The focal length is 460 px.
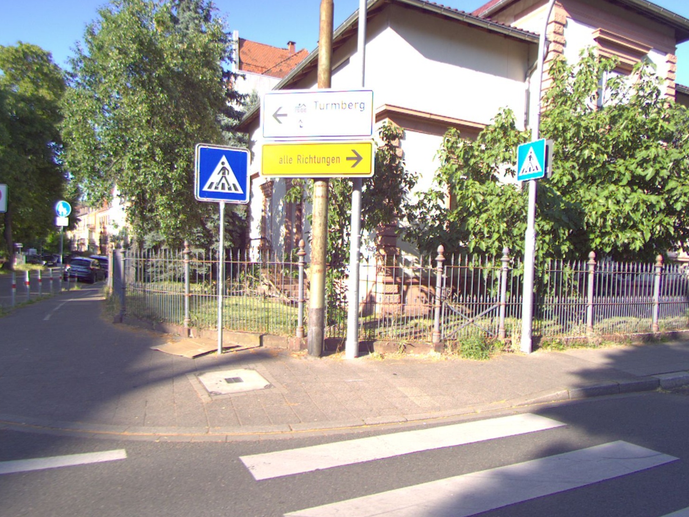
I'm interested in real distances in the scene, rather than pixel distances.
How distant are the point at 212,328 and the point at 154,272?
1405 centimetres

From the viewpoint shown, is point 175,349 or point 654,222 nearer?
point 175,349

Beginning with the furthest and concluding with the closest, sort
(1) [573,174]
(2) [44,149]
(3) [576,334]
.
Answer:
(2) [44,149], (1) [573,174], (3) [576,334]

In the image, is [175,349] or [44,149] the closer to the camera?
[175,349]

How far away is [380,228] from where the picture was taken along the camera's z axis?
11.4 m

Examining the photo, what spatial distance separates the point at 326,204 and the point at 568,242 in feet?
16.9

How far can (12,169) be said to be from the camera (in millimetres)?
28239

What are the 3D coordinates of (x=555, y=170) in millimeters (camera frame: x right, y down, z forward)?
(4502, -1817, 10360)

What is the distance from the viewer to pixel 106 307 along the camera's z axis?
11.5 meters

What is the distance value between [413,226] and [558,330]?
3610 millimetres

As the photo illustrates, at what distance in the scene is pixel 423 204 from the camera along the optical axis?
1202 centimetres

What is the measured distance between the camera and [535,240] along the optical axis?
8.95 m

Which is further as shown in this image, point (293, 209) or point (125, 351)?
point (293, 209)

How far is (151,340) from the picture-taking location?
24.5 ft

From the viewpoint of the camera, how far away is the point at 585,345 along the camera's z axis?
28.7ft

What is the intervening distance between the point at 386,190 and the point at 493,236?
2.27 m

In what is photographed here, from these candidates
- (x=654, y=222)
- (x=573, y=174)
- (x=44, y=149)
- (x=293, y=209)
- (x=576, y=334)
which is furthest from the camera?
(x=44, y=149)

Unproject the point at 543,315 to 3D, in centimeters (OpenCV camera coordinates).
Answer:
(471, 131, 1138)

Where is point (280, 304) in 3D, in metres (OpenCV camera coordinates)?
(-1.78, 1.20, 12.66)

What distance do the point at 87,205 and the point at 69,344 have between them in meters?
5.35

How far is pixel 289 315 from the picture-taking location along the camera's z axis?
31.2 ft

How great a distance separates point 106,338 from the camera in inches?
301

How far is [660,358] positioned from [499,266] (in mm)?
3179
